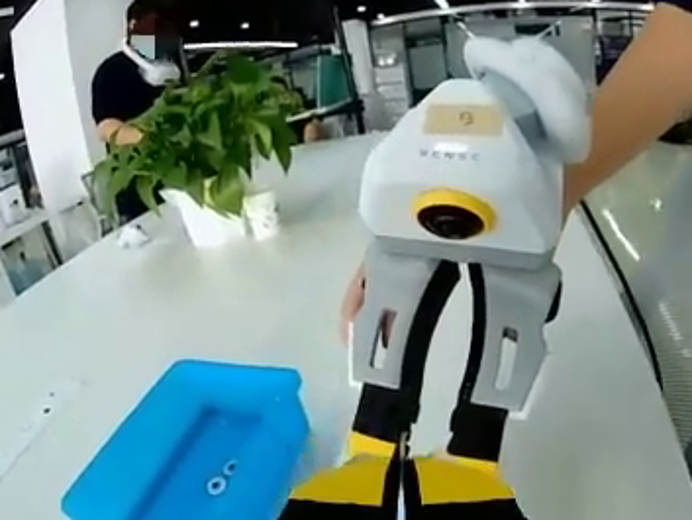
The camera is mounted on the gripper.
The camera is separated from the point at (620,413) by 23.0 centimetres.
The distance of the point at (620,413) from the potted plant at pixel (198,142) is about 64.7 centimetres.
Measured from the camera, the potted plant at pixel (198,142) is 61.5 centimetres away.
Measured from the camera, the point at (391,61) is 496.8 centimetres away.
The distance from the camera to the point at (289,250) is 65.0 centimetres.
In the comparison between the point at (381,273) and the point at (228,289), the closer to the camera is the point at (381,273).
The camera sees the point at (230,157) at a depth of 64.0 centimetres.
